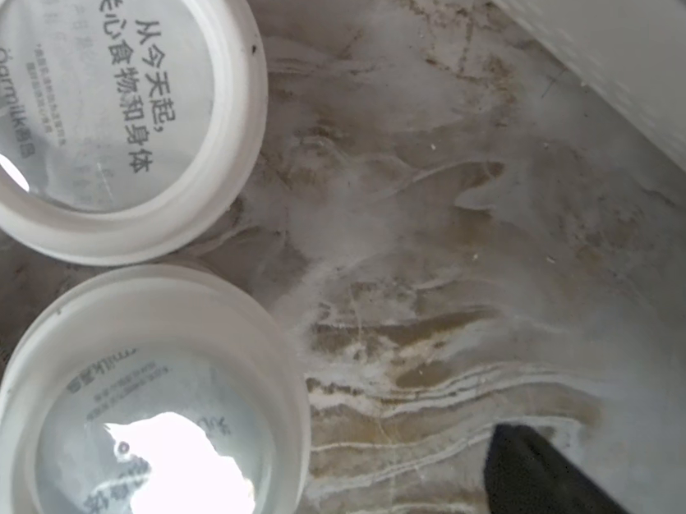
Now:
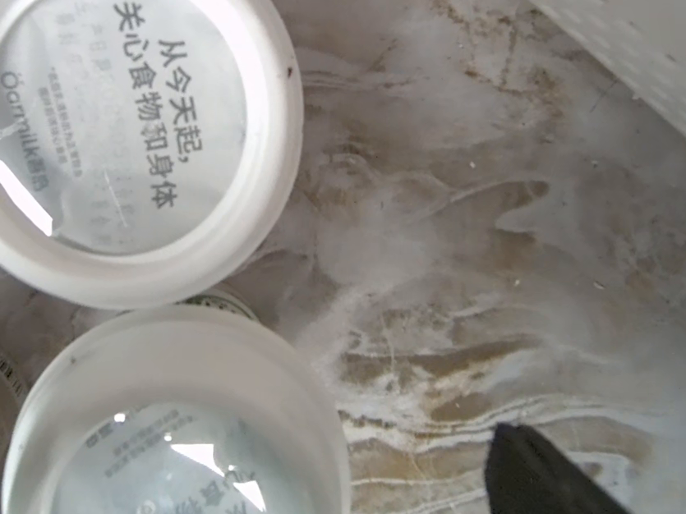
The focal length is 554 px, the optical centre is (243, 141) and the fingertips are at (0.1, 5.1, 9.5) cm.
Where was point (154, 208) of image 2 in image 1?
[131, 172]
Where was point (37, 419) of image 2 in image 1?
[25, 364]
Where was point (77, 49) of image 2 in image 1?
[61, 28]
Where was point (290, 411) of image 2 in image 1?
[257, 359]
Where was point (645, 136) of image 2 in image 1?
[592, 120]
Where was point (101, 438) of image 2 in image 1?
[83, 384]
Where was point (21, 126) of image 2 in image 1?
[10, 101]
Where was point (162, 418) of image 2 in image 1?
[140, 368]
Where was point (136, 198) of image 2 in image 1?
[115, 163]
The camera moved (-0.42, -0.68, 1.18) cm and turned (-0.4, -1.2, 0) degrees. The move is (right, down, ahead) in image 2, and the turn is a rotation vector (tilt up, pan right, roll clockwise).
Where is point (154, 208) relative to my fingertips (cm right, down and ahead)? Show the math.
Same point in image 1: (131, 172)
Lens distortion: small
With the camera's turn undone = (131, 172) rotated by (0.4, 1.2, 0) degrees = (143, 168)
Parallax in y = 168 - 208 = -40 px
Pixels from centre = 168 - 141 = 27 px
Depth = (focal length * move down - pixels from centre * move ahead) / parallax = (554 * (-0.68) - 27 * 1.18) / (-40) = (-376.72 - 31.86) / (-40) = -408.58 / (-40) = 10.2 cm
Right of the camera = (x - centre x) * depth / focal length = (154 - 243) * 10.2 / 554 = -1.6 cm
Down from the camera = (y - centre y) * depth / focal length = (208 - 141) * 10.2 / 554 = 1.2 cm
Offset = (right, down, depth) - fingertips = (-1.6, 1.2, 10.2) - (0.1, 5.1, 9.5) = (-1.7, -3.9, 0.7) cm
If I closed now, would that point be between the fingertips? no
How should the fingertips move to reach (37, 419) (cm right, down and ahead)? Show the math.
Same point in image 1: (25, 364)
Lens distortion: small
With the camera's turn undone = (25, 364) rotated by (0.4, 1.2, 0) degrees = (39, 358)
Parallax in y = 358 - 419 = -61 px
Pixels from centre = 358 - 141 = 217 px
Depth = (focal length * move down - pixels from centre * move ahead) / parallax = (554 * (-0.68) - 217 * 1.18) / (-61) = (-376.72 - 256.06) / (-61) = -632.78 / (-61) = 10.4 cm
Right of the camera ~ -3.9 cm
Down from the camera ~ 4.9 cm
Offset = (right, down, depth) - fingertips = (-3.9, 4.9, 10.4) - (0.1, 5.1, 9.5) = (-4.0, -0.2, 0.9) cm
If I closed now, would that point be between the fingertips? maybe
